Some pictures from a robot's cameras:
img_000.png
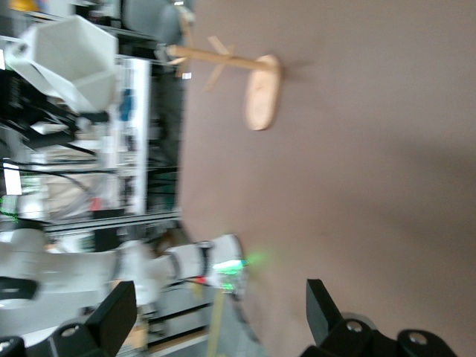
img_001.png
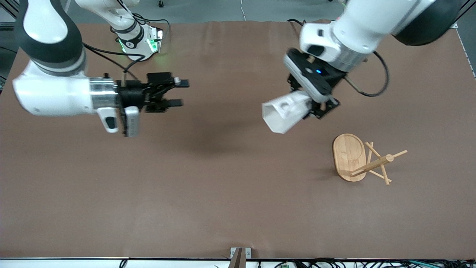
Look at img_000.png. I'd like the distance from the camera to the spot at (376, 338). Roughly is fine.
around 10 cm
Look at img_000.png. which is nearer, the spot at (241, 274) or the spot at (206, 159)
the spot at (241, 274)
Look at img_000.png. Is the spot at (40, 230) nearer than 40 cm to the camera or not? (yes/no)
no
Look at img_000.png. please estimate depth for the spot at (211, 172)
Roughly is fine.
around 128 cm
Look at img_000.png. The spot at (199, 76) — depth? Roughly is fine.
around 136 cm
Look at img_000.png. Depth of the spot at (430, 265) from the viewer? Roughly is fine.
around 48 cm
